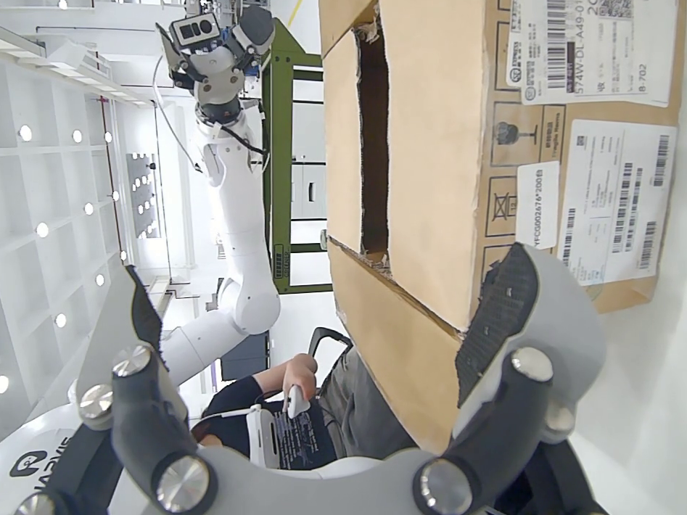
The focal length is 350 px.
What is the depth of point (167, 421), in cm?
6.9
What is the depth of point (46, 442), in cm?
35.8
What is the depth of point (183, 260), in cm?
690.6
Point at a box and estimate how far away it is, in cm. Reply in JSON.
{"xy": [496, 106], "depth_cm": 16.7}
